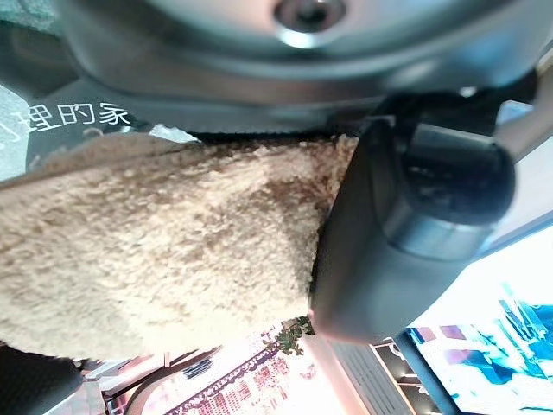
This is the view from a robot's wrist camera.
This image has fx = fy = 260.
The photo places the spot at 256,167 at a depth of 7 centimeters.
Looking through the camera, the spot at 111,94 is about 6 centimeters away.
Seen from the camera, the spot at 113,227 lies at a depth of 7 centimeters.
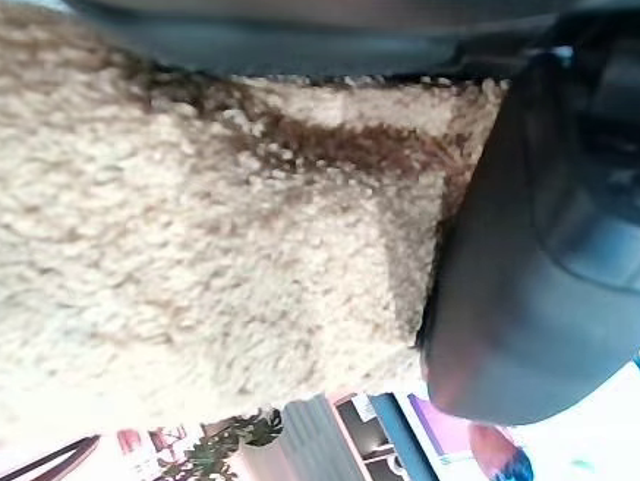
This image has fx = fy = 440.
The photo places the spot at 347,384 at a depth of 11 centimeters.
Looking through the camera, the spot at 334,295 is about 10 centimeters away.
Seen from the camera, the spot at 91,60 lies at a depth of 8 centimeters.
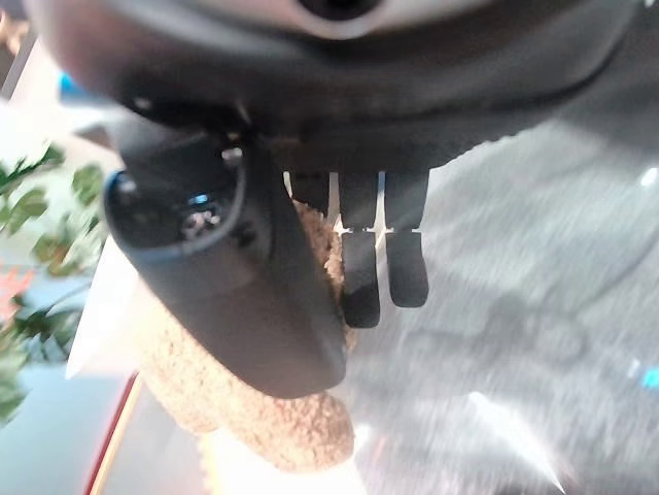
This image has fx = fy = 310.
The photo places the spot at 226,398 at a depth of 11 centimeters.
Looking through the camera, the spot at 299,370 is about 9 centimeters away.
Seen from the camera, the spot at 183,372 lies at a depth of 11 centimeters.
